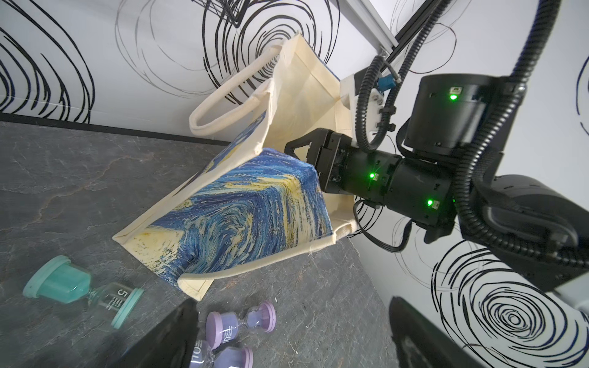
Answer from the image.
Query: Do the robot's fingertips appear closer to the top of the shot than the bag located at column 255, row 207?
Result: No.
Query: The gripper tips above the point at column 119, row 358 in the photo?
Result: Yes.
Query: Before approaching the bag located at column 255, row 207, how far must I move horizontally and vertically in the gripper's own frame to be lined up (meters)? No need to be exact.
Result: Shift 0.04 meters left and 0.04 meters down.
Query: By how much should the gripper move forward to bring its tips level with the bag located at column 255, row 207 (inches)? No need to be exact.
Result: I'd say 6 inches.
